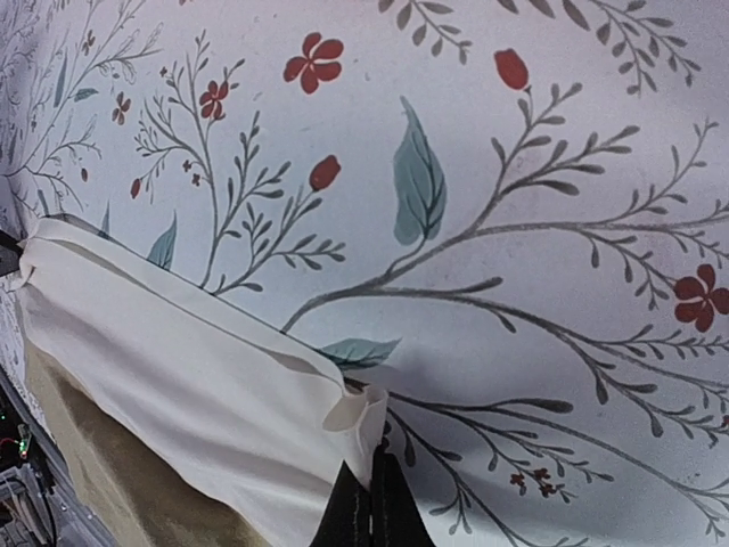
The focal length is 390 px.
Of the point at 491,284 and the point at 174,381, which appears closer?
the point at 491,284

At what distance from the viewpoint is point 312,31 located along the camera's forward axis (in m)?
0.086

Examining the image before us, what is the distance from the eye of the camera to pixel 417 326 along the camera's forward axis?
87 millimetres

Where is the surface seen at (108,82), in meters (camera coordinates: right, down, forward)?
(-0.110, -0.081, 0.127)

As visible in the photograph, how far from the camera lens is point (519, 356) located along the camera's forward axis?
78mm

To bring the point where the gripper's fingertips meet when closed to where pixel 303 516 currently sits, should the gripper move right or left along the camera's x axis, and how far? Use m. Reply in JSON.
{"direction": "left", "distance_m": 0.022}

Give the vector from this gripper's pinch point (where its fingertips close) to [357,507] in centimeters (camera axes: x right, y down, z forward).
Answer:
(-0.3, -0.5, -2.5)

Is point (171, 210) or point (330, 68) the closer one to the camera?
point (330, 68)

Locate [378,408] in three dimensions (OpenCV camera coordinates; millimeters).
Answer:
(3, 34, 92)

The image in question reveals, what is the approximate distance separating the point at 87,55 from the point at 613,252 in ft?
0.730

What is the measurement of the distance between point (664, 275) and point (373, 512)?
0.079 m

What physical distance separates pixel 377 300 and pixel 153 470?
0.450ft

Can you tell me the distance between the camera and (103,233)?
0.139 m

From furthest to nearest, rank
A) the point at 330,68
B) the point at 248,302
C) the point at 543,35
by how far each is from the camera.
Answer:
the point at 248,302 → the point at 330,68 → the point at 543,35

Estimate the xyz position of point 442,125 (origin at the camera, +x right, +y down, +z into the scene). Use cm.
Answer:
(1.6, -3.1, 7.8)

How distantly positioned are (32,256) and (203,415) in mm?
166

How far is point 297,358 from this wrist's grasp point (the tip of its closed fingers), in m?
0.036

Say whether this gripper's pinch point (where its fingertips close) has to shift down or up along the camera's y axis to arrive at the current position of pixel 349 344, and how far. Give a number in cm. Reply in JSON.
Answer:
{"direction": "up", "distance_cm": 3.4}

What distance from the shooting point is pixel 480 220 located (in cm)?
7.8

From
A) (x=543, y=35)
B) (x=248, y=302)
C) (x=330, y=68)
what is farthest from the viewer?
(x=248, y=302)

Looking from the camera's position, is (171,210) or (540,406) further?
(171,210)

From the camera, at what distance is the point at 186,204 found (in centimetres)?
11.3

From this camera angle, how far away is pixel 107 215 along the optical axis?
13.6 cm

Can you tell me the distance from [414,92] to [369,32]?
20 millimetres

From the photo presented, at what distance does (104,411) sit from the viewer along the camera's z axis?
15.3 centimetres

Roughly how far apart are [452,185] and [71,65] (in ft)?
0.678

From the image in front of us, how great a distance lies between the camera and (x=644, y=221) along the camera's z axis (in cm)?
6.3
